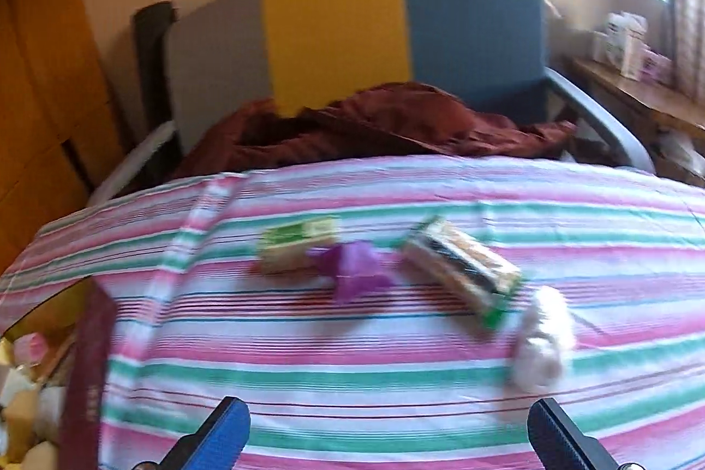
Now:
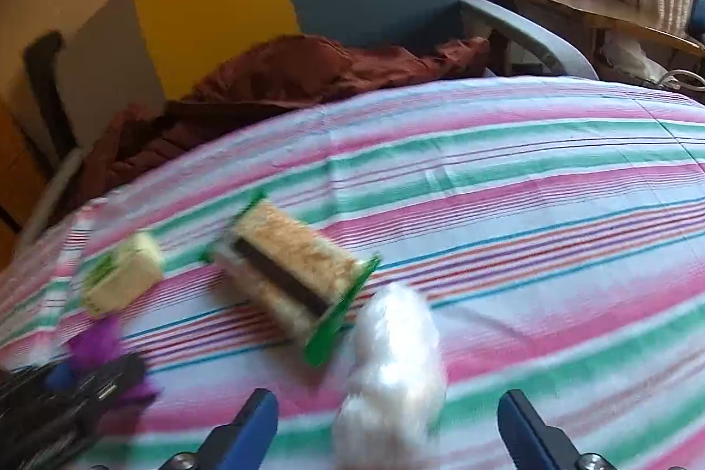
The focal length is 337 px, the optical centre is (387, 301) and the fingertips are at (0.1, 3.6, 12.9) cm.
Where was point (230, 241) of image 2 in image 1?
[424, 240]
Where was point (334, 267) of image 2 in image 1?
[505, 272]
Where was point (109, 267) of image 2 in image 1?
[297, 234]
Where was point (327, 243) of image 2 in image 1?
[498, 258]
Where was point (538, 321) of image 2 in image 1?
[611, 327]
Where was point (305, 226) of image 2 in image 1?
[479, 244]
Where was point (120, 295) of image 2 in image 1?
[298, 257]
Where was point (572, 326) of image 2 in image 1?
[630, 333]
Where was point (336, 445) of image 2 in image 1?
[517, 370]
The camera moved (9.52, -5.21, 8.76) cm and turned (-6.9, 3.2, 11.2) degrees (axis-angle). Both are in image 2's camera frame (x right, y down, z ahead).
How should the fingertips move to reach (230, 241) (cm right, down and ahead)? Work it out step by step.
Same point in image 1: (424, 240)
Lens distortion: too large to triangulate
Estimated depth ~ 18.4 cm
Right of the camera ~ -9.4 cm
Down from the camera ~ -3.6 cm
From the fingertips = (right, down, depth) - fingertips = (-9.4, -3.6, 18.4) - (0.1, 3.6, 12.9) = (-9.5, -7.2, 5.5) cm
Between the fingers? no
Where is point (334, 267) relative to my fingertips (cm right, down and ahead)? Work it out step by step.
Same point in image 1: (505, 272)
Lens distortion: small
Corrected for the turn = (505, 272) rotated by (6.9, -3.2, -11.2) degrees = (475, 211)
Disparity in x = 475 - 334 = 141 px
Pixels from centre = 475 - 387 = 88 px
Depth = (focal length * move right - pixels from centre * move ahead) / disparity = (337 * 9.52 - 88 * 8.76) / 141 = (3208.24 - 770.88) / 141 = 2437.36 / 141 = 17.3 cm
Right of the camera = (x - centre x) * depth / focal length = (334 - 387) * 17.3 / 337 = -2.7 cm
Down from the camera = (y - centre y) * depth / focal length = (267 - 301) * 17.3 / 337 = -1.7 cm
From the fingertips = (right, down, depth) - fingertips = (-2.7, -1.7, 17.3) - (0.1, 3.6, 12.9) = (-2.8, -5.3, 4.4) cm
Between the fingers? no
